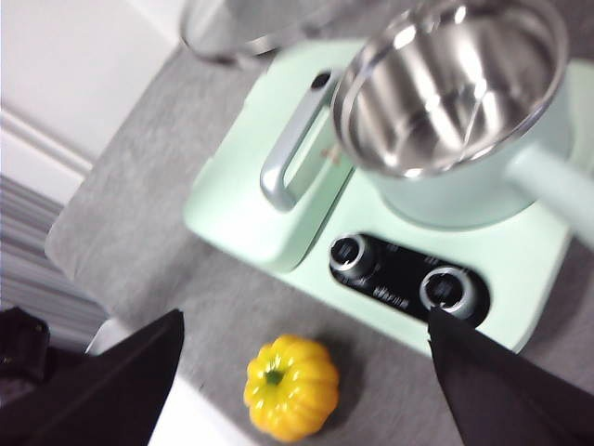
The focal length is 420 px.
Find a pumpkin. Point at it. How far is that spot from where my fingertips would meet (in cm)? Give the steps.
Where the fingertips would meet: pixel (307, 322), depth: about 12.3 cm
Pumpkin: pixel (290, 387), depth: about 33.7 cm
Ahead = object depth - fingertip depth = 33.7 - 12.3 = 21.4 cm
Right of the fingertips: about -1.3 cm
Down from the fingertips: about 10.4 cm
Distance = sqrt(ahead^2 + right^2 + down^2) = sqrt(21.4^2 + (-1.3)^2 + 10.4^2) = 23.8 cm
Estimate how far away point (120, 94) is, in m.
1.439
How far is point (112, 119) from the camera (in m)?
1.437
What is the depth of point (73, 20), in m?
1.288
